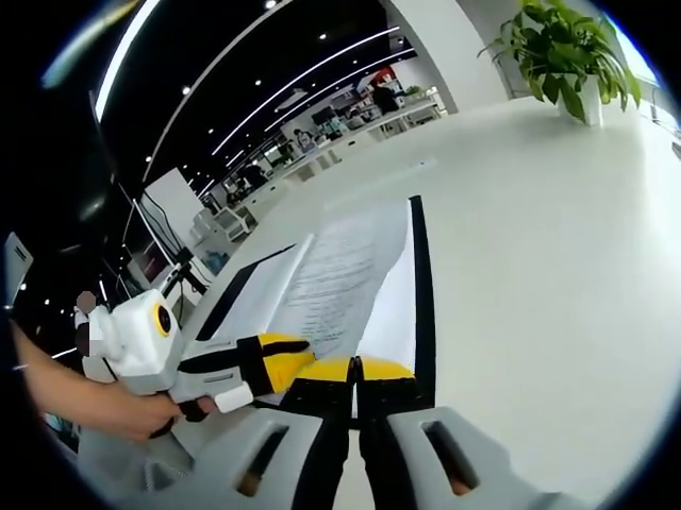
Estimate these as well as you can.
> What's the depth of the point at <371, 174> in this frame? (Unit: cm) Leave out the unit.
56.7
> Is the point at <499, 257> nearer to the camera than the printed page located at <341, 267>, or the other way round?
point at <499, 257>
> What distance separates the point at <507, 169> from the camera? (Unit: cm) Leave out the unit.
26.4
> how far apart the point at <499, 257> and the printed page located at <341, 267>
(Unit: cm) Leave out the unit.
18.3
> the depth at the point at <281, 240>? (Unit: cm) Leave out the unit.
54.3
> So how far away from us is the point at <370, 377> in this picture? (Unit: cm) Leave out the unit.
8.3
